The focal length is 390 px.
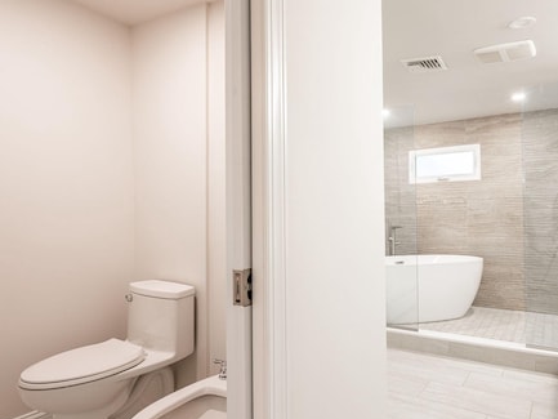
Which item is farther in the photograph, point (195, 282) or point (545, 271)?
point (545, 271)

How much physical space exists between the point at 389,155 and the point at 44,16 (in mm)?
2613

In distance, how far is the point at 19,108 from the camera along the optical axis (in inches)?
91.1

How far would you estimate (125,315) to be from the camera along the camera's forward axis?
8.93 feet

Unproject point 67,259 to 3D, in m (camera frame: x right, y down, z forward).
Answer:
(-1.22, 0.30, 2.48)

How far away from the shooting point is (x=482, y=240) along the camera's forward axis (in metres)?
4.52

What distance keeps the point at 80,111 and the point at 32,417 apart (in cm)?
174

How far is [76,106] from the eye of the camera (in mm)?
2520

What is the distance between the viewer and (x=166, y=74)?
2576 millimetres

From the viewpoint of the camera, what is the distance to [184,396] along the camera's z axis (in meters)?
1.79

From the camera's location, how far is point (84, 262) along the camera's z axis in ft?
8.33

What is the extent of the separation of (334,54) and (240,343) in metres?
1.02

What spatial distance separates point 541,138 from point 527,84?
66 centimetres

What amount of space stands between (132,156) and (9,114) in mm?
672

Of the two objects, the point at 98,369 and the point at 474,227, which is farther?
the point at 474,227

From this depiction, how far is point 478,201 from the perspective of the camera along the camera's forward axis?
4558mm

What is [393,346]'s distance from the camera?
11.3 ft

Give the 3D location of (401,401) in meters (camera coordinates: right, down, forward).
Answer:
(0.80, 1.25, 2.44)

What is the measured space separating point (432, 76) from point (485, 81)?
54 centimetres

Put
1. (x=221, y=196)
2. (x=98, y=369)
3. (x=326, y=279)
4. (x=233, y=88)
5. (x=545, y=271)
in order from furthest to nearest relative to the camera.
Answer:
(x=545, y=271), (x=221, y=196), (x=98, y=369), (x=326, y=279), (x=233, y=88)

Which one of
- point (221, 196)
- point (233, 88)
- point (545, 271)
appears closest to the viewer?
point (233, 88)

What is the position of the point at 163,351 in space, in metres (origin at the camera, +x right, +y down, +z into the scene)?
(-0.64, 0.80, 2.30)

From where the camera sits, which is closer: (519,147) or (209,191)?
(209,191)
